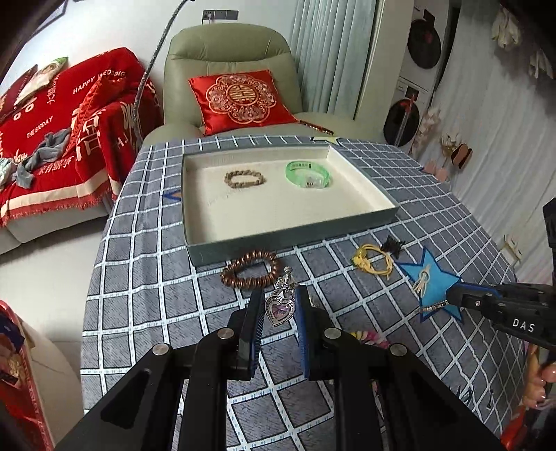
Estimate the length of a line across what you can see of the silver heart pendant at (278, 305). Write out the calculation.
Physical span ~ 1.7 cm
Opposite edges: (273, 295), (286, 321)
Span in the image = sqrt((286 - 273)**2 + (321 - 295)**2) = 29 px
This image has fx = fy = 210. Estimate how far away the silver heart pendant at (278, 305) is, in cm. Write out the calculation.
Distance from the camera = focal length * physical span / span in the image = 210 * 1.7 / 29 = 12.3 cm
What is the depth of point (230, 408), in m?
0.126
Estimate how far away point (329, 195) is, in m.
0.326
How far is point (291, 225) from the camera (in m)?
0.270
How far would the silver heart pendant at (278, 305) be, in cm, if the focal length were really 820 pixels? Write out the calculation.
Distance from the camera = focal length * physical span / span in the image = 820 * 1.7 / 29 = 48.1 cm
